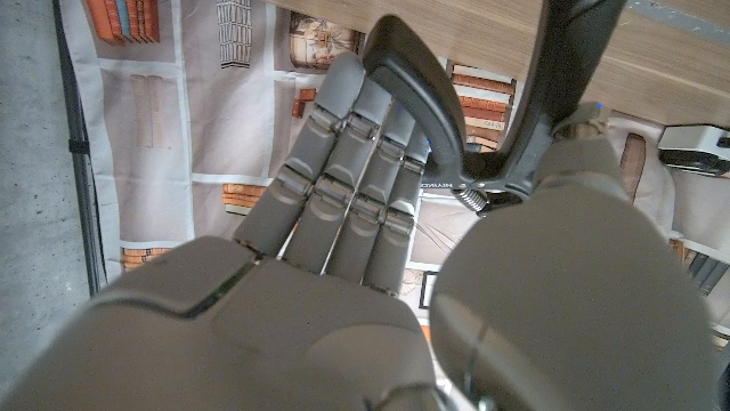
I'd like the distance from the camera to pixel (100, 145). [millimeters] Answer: 553 millimeters
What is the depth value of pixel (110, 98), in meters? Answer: 0.532 meters
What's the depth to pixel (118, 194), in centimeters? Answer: 58.1 centimeters
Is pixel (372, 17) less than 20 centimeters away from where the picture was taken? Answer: no
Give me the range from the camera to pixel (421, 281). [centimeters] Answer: 62.8 centimeters
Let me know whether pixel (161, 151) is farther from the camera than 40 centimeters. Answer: yes
